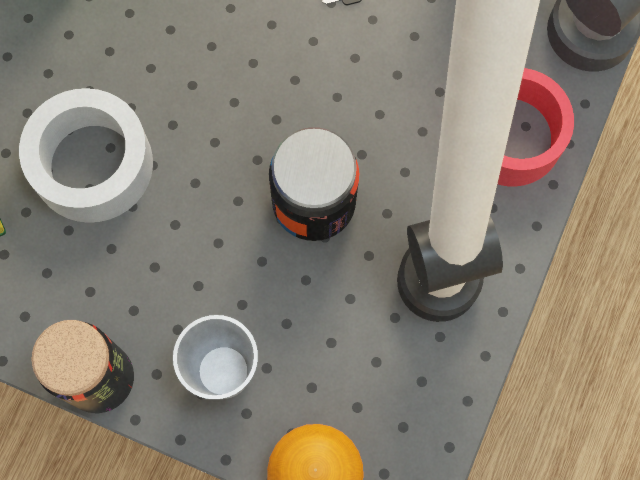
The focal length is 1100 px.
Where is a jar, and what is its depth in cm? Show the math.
Position in the image: (314, 183)
Opposite edges: (270, 184), (357, 184)
Apparent size = 357 − 270 = 87 px
Real size ≈ 7.2 cm
Depth = focal length × real size / apparent size = 1100 × 7.2 / 87 = 91.0 cm
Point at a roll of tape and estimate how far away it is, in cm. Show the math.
Position in the image: (71, 119)
Opposite edges: (49, 99), (124, 211)
Apparent size = √((124 − 49)² + (211 − 99)²) = 135 px
Real size ≈ 11.8 cm
Depth = focal length × real size / apparent size = 1100 × 11.8 / 135 = 96.1 cm
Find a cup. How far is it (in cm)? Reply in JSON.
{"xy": [215, 357], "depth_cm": 96.5}
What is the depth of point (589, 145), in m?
1.021
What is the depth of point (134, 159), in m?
0.964
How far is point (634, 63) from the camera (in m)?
1.899
